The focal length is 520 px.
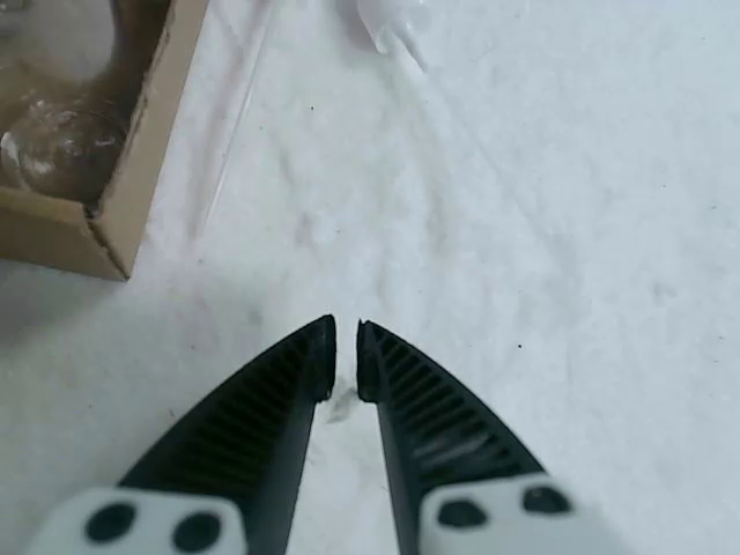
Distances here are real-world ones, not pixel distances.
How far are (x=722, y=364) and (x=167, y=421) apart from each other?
241 millimetres

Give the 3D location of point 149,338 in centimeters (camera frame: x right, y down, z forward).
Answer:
(-7.8, 2.0, 17.7)

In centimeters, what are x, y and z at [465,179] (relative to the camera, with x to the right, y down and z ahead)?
(3.7, -4.3, 23.0)

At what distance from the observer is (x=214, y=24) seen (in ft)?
0.706

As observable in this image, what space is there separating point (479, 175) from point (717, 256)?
0.133 metres

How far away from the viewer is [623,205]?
253 mm

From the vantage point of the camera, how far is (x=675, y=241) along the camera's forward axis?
0.257m

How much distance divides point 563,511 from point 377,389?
54mm

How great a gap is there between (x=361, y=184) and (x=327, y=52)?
0.062 meters

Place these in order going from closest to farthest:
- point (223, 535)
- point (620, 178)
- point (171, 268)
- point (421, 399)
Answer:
1. point (223, 535)
2. point (421, 399)
3. point (171, 268)
4. point (620, 178)

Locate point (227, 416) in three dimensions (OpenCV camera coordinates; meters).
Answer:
(-0.030, 0.027, 0.103)

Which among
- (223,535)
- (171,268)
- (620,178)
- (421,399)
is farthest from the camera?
(620,178)

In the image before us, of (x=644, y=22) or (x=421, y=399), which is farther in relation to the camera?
(x=644, y=22)

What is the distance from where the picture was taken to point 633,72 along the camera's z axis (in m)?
0.280

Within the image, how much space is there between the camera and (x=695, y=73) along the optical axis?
0.295 m

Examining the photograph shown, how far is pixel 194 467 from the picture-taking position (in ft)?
0.295

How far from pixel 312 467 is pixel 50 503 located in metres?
0.080

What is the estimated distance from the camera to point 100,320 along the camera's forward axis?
174 mm

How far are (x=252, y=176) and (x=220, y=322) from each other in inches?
2.29

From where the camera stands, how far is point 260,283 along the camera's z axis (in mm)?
192

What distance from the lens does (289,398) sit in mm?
110

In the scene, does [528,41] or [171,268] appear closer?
[171,268]

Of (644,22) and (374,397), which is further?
(644,22)
